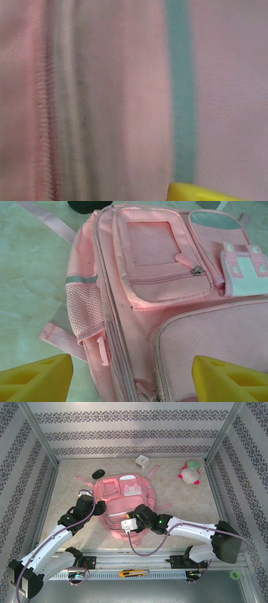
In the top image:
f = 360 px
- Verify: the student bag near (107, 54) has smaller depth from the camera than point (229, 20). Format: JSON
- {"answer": true}
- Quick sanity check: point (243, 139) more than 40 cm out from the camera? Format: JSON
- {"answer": false}
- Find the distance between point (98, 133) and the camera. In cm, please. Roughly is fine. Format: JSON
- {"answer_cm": 14}
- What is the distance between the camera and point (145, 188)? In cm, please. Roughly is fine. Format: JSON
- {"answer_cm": 15}
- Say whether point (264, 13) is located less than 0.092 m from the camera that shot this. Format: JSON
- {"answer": false}
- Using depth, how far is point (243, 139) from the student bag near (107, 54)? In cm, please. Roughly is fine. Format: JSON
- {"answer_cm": 8}
